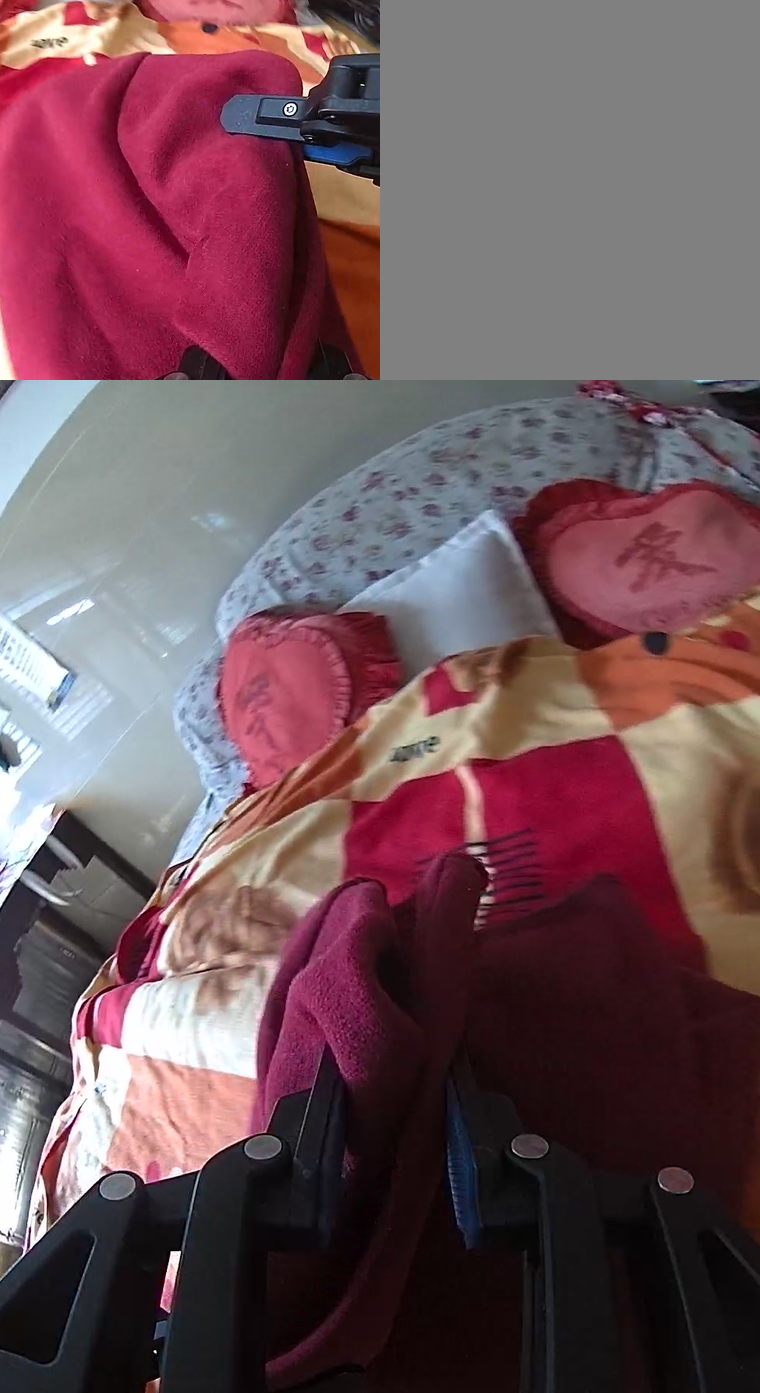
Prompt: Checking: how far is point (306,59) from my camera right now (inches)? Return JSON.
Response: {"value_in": 21.5}

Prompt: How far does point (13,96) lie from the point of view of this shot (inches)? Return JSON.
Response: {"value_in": 13.2}

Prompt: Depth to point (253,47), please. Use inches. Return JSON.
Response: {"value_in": 18.7}

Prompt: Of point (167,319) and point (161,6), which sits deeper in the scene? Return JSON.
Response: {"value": "point (161,6)"}

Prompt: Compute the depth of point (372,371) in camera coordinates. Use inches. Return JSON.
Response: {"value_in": 7.6}

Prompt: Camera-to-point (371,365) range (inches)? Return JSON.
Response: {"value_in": 7.7}

